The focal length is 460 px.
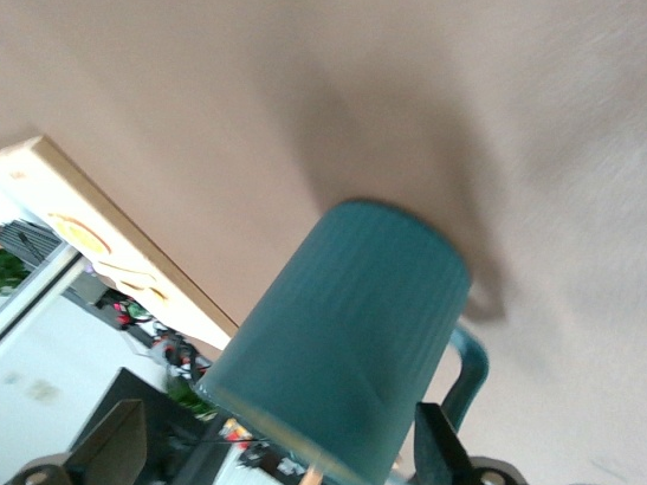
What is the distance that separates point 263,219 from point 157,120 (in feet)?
0.257

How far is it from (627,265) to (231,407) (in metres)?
0.138

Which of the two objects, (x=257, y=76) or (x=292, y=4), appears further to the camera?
(x=257, y=76)

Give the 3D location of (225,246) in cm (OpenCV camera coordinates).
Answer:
(-7.3, 0.3, 33.8)

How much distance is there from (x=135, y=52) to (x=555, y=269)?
19.5 centimetres

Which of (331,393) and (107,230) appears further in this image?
(107,230)

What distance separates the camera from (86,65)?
0.235 meters

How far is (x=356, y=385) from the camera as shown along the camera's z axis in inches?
5.99

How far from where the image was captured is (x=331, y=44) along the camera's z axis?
0.142 metres

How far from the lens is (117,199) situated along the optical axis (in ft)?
1.272

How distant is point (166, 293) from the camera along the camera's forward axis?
50.3 centimetres

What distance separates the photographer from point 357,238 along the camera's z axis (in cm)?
18.0

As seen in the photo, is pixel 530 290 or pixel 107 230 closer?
pixel 530 290

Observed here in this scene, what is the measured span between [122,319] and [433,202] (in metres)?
0.800

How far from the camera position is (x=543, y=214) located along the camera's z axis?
150mm

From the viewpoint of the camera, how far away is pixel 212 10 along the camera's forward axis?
0.515 ft

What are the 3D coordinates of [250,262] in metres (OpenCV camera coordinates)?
(-0.054, 0.014, 0.334)

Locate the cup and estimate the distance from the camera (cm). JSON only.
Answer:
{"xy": [347, 346], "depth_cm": 15.7}
